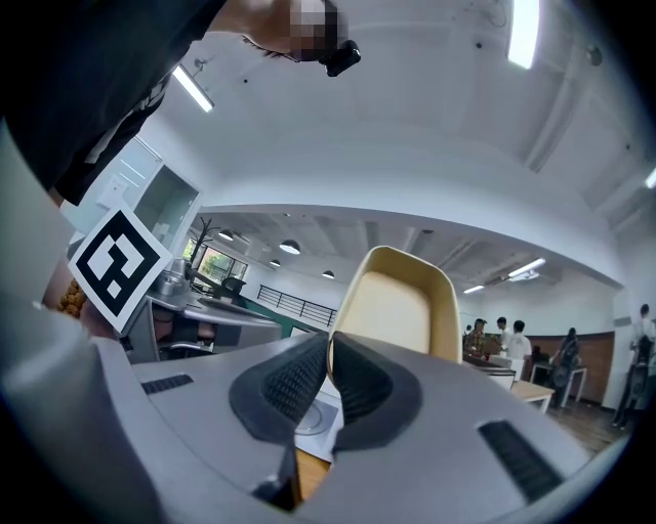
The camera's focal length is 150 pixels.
**Question:** For this image, determine the depth of the container seen at x=396, y=307.
**Answer:** ~0.158 m.

**Question:** Find the distance between point x=359, y=393 and the camera.
**Answer:** ~0.069 m.

**Question:** Point x=403, y=315 and point x=429, y=189: which one is nearer to the camera?
**Answer:** Point x=403, y=315.

**Question:** Which has the lower depth value, point x=446, y=353 or point x=418, y=127?
**Answer:** Point x=446, y=353.

**Question:** I'm trying to figure out if point x=417, y=218 or point x=432, y=308 is closer to the camera. Which?
**Answer:** Point x=432, y=308.

**Question:** How much is the distance from the container seen at x=396, y=307 to point x=417, y=218?
**Answer:** ~1.460 m.

